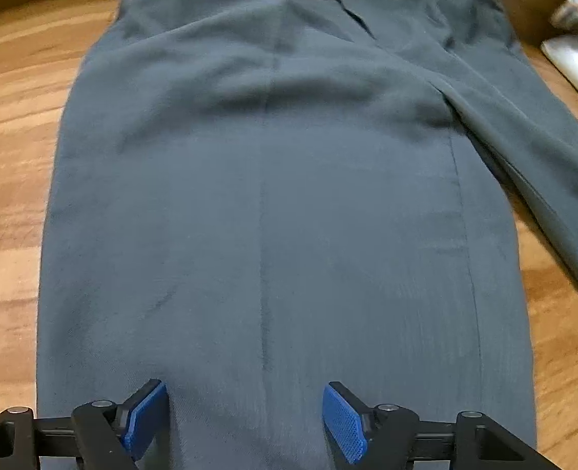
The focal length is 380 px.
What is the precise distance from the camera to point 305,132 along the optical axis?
0.732 ft

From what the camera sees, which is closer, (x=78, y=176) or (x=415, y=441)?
(x=415, y=441)

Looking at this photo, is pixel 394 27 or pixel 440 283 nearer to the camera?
pixel 440 283

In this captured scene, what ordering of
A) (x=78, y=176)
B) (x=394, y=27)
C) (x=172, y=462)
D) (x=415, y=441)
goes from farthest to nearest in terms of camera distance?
1. (x=394, y=27)
2. (x=78, y=176)
3. (x=172, y=462)
4. (x=415, y=441)

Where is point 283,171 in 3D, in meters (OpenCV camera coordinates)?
(-0.003, -0.035, 0.205)

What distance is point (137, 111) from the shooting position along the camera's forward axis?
205 mm

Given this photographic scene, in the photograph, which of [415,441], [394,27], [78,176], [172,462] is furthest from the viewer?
[394,27]

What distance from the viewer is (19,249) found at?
6.56 inches

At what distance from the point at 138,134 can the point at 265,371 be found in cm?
14.6

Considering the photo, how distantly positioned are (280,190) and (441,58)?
0.691 ft

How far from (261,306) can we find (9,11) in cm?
50.3

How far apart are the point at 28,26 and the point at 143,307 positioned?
381mm

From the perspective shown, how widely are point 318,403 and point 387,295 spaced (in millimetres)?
62

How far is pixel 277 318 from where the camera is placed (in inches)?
6.10

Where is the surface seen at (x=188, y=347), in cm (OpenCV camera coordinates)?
(-3.9, 4.4, 14.1)

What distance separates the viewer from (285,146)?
215 mm

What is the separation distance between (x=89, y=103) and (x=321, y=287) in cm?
17.8

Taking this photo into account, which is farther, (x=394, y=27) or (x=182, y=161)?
(x=394, y=27)

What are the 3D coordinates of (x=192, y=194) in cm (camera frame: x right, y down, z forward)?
(-4.8, -2.1, 19.0)

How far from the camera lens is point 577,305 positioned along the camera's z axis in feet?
0.69

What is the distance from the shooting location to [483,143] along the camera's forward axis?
0.25 meters

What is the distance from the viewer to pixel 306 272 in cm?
17.1

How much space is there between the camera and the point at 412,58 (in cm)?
28.6
